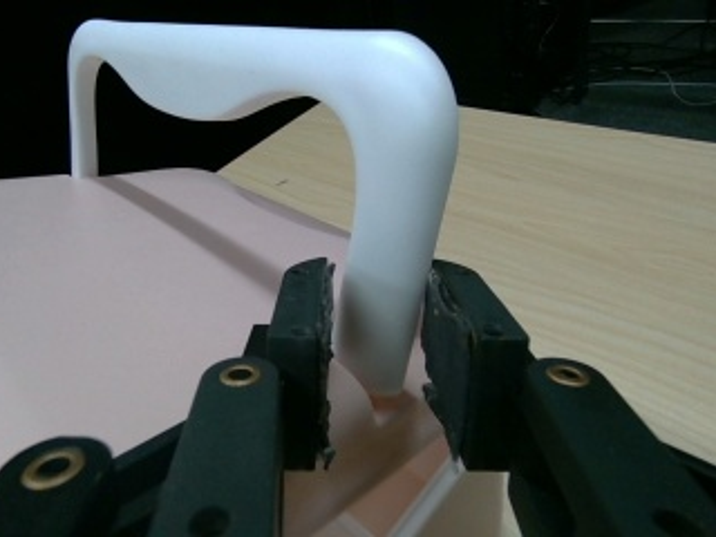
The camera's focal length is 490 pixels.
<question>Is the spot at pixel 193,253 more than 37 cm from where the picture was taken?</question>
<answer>No.</answer>
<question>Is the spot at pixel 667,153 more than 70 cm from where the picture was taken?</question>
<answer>No.</answer>
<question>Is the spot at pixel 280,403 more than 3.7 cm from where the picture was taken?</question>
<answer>Yes.</answer>
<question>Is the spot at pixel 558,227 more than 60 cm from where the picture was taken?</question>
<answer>No.</answer>
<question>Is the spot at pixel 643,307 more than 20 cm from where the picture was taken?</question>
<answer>Yes.</answer>
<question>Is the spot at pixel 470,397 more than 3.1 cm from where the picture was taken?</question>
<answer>Yes.</answer>
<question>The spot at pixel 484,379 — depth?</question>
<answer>Roughly 7.4 cm.</answer>
